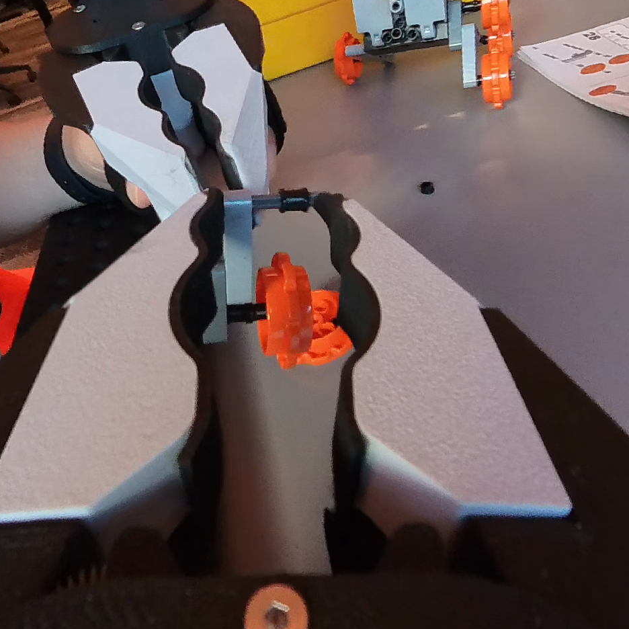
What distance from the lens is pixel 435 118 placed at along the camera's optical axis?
1.175 feet

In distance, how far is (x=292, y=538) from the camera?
0.629 ft

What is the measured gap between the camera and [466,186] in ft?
0.981

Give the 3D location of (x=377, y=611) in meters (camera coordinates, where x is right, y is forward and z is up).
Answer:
(0.005, 0.056, -0.027)

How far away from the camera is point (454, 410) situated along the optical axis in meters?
0.079

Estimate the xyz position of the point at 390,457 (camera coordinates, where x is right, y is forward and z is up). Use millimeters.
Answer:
(9, 73, -17)

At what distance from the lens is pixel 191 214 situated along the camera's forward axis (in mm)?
117

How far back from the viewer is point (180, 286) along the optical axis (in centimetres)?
9.8

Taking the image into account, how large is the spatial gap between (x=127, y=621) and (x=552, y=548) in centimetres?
4.5

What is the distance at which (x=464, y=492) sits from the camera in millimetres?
69

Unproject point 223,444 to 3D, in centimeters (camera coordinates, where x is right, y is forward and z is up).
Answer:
(-3.7, 22.2, -4.9)

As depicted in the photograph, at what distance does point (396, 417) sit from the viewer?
78mm

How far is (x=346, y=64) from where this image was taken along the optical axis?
0.400 metres
